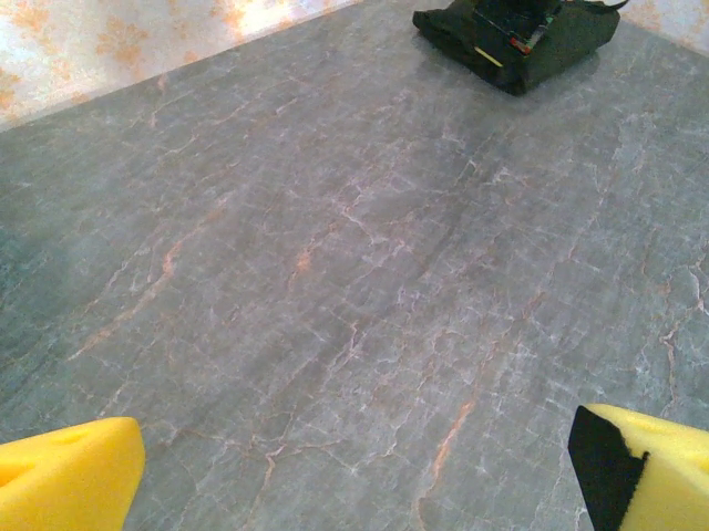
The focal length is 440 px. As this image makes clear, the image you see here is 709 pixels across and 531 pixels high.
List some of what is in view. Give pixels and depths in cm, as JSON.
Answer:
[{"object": "black t-shirt", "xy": [571, 39], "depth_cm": 47.6}]

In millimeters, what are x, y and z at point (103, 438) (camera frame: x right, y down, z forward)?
(-46, 32, 81)

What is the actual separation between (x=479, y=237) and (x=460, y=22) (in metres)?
0.296

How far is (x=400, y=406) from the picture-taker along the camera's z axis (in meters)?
0.290

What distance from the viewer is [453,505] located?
0.842 feet

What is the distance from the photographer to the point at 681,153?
0.427 meters

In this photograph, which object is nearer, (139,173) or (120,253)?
(120,253)

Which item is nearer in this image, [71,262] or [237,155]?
[71,262]

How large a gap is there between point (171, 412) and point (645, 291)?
0.362 m

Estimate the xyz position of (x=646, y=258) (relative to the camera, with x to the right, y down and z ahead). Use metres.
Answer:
(0.245, -0.007, 0.355)

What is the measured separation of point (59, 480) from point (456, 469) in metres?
0.246

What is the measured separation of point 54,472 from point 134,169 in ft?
1.371

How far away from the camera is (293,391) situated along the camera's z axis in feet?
0.978

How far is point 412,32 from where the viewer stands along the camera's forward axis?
0.569 metres

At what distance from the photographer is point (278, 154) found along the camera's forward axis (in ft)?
1.434

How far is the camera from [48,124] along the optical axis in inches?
18.65

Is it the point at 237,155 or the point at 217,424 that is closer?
the point at 217,424

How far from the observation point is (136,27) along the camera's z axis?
1.639 feet
